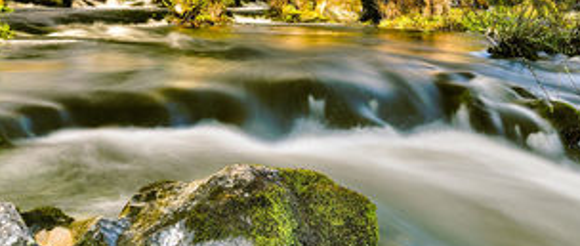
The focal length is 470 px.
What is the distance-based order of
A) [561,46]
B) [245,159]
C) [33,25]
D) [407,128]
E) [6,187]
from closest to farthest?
1. [6,187]
2. [245,159]
3. [407,128]
4. [561,46]
5. [33,25]

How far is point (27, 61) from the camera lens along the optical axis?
9045 mm

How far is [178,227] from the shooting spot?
2.16 meters

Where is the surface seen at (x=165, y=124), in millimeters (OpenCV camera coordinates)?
(-1522, 42, 6049)

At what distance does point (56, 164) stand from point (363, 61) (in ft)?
19.3

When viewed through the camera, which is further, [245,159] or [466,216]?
[245,159]

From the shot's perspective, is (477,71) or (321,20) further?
(321,20)

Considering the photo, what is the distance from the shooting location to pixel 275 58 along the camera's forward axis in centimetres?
944

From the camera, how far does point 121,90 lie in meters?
6.87

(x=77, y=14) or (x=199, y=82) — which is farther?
(x=77, y=14)

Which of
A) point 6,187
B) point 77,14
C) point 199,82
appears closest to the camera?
point 6,187

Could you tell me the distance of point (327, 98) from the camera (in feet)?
22.3

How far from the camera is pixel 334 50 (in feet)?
34.5

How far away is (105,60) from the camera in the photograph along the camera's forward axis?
9.40 meters

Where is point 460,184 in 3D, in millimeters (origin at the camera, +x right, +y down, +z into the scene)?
(1818, 644, 4719)

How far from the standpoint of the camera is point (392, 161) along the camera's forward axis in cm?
536

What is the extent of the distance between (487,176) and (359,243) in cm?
301

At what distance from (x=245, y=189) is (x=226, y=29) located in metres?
12.8

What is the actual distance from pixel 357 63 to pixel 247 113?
3038mm

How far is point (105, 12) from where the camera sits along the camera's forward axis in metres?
18.6

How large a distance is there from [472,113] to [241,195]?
478 cm

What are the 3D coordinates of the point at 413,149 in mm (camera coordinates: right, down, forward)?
(1577, 340, 5748)

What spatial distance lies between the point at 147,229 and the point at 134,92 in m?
4.87
